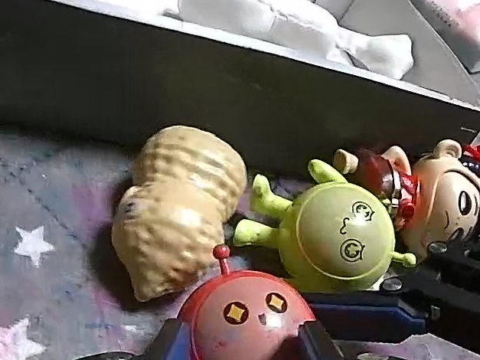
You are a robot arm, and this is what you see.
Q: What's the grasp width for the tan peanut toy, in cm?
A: About 3.9 centimeters, judging by the image.
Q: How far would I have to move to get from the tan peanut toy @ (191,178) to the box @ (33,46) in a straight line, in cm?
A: Roughly 8.3 centimeters.
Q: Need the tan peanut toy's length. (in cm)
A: Probably 7.1 centimeters.
